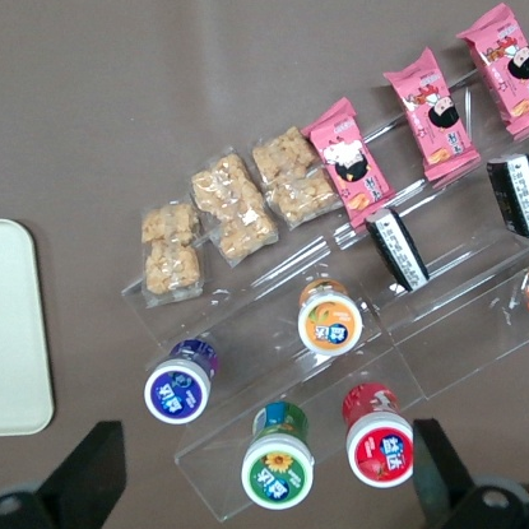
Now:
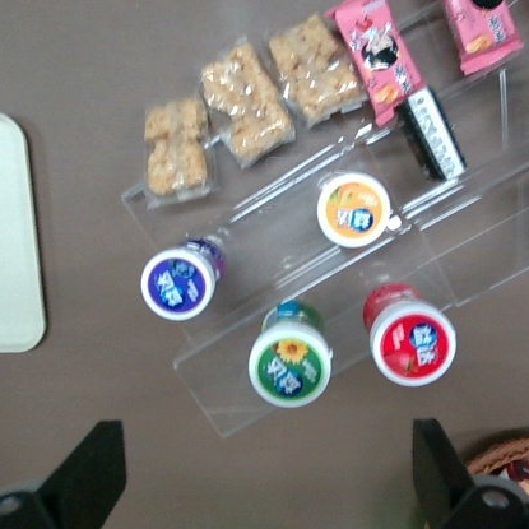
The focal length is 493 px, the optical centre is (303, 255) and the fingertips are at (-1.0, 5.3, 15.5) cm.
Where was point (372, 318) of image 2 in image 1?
[349, 422]
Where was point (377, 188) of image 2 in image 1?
[350, 305]
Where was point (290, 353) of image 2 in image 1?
[277, 464]
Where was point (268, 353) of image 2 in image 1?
[258, 465]
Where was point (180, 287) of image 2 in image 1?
[179, 396]
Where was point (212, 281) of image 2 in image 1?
[207, 387]
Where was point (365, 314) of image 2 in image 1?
[344, 411]
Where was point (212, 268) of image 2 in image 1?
[206, 374]
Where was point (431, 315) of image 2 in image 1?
[398, 427]
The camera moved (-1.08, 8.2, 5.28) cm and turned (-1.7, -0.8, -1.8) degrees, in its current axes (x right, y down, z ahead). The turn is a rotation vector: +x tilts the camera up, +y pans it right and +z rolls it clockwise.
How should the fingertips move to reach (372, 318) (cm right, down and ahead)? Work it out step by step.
Same point in image 1: (349, 422)
Lens distortion: small
Without the rotation = (349, 422) rotated by (1.7, 0.8, 1.8) degrees = (350, 408)
Shift in y = 408 - 318 = 90 px
Pixels from centre = 408 - 255 = 153 px
Depth = (focal length · move down - pixels from centre · move ahead) / shift = (493 · 8.2 - 153 · 5.28) / 90 = (4042.6 - 807.84) / 90 = 3234.76 / 90 = 35.9 cm
Right of the camera = (x - centre x) · depth / focal length = (372 - 303) · 35.9 / 493 = 5.0 cm
Down from the camera = (y - centre y) · depth / focal length = (318 - 255) · 35.9 / 493 = 4.6 cm
Offset = (right, down, depth) - fingertips = (5.0, 4.6, 35.9) - (-1.0, 5.3, 15.5) = (6.0, -0.7, 20.4) cm
Between the fingers? no
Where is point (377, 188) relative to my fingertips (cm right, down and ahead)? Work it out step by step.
Same point in image 1: (350, 305)
Lens distortion: small
Without the rotation = (350, 305) rotated by (1.7, 0.8, 1.8) degrees = (355, 292)
Shift in y = 292 - 188 = 104 px
Pixels from centre = 292 - 255 = 37 px
Depth = (focal length · move down - pixels from centre · move ahead) / shift = (493 · 8.2 - 37 · 5.28) / 104 = (4042.6 - 195.36) / 104 = 3847.24 / 104 = 37.0 cm
Right of the camera = (x - centre x) · depth / focal length = (377 - 303) · 37.0 / 493 = 5.6 cm
Down from the camera = (y - centre y) · depth / focal length = (188 - 255) · 37.0 / 493 = -5.0 cm
Offset = (right, down, depth) - fingertips = (5.6, -5.0, 37.0) - (-1.0, 5.3, 15.5) = (6.6, -10.3, 21.5) cm
Between the fingers? no
